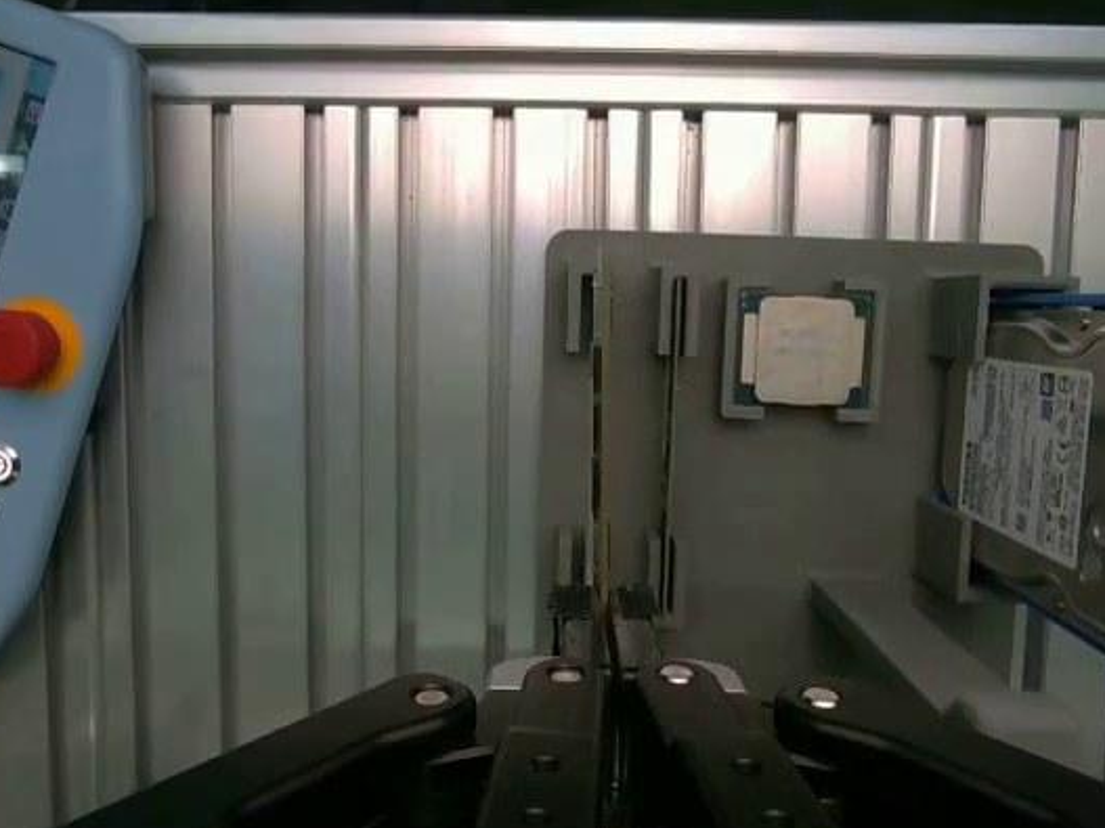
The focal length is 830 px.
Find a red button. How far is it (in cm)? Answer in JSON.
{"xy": [13, 346], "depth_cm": 29.8}
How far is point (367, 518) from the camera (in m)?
0.360
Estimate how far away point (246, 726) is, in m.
0.368
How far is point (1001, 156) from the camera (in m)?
0.346
